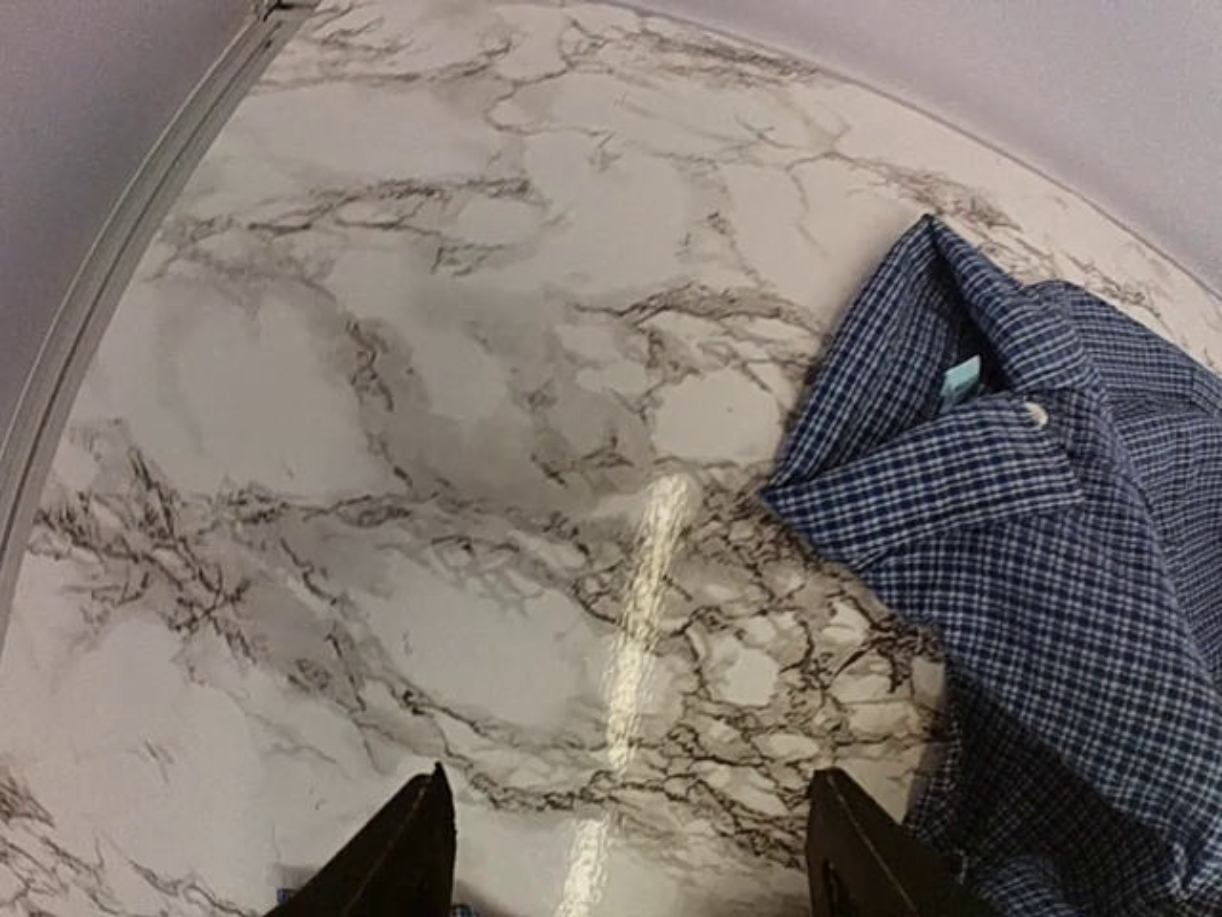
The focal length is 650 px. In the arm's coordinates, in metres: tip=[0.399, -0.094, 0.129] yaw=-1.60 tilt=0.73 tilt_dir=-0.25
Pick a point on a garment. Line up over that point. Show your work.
Garment: pixel (1033, 520)
Spot straight below the gripper: (564, 725)
Offset right in the picture ≈ 0.160 m
Offset up in the picture ≈ 0.061 m
Picture right, in the arm's axes = (cos(yaw), sin(yaw)) = (cos(-1.60), sin(-1.60)) = (-0.029, -1.000)
Picture up, in the arm's axes = (-sin(yaw), cos(yaw)) = (1.000, -0.029)
Move = offset right * picture right + offset up * picture up = 0.160 * (-0.029, -1.000) + 0.061 * (1.000, -0.029) = (0.056, -0.162) m
Target = tip + move = (0.399, -0.094) + (0.056, -0.162) = (0.455, -0.256) m
Length of the move = sqrt(0.056^2 + (-0.162)^2) = 0.171 m
Lined up before moving (within 0.02 m)? 0.171 >= 0.02, so no
